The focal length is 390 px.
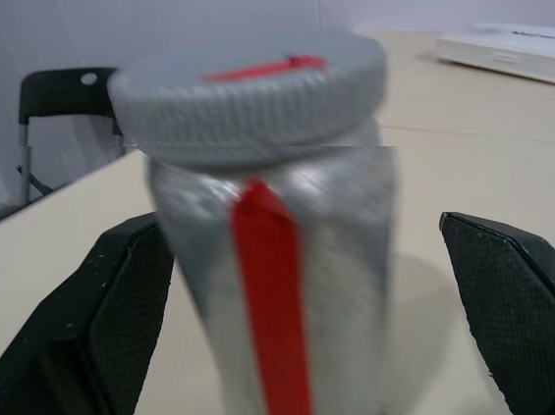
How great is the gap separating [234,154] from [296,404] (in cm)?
5.4

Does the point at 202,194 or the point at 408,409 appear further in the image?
the point at 408,409

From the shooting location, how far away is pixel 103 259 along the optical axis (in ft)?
0.23

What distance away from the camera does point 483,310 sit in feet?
0.26

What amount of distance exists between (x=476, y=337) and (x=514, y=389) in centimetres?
1.4

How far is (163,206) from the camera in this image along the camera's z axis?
7.0 centimetres

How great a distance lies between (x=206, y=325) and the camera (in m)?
0.08

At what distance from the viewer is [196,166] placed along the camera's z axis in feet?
0.21

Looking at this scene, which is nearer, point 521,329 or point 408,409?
point 521,329

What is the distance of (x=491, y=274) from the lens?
3.01 inches

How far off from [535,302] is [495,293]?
11 millimetres

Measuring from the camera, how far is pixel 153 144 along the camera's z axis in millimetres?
65

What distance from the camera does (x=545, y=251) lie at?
6.9 centimetres

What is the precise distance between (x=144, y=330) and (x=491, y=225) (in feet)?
0.25

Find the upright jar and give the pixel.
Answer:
(275,285)

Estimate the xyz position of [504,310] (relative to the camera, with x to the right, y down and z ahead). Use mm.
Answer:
(43, 20, 72)

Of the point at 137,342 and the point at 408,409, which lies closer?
the point at 137,342

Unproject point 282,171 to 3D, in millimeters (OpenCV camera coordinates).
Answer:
(1, -6, 62)
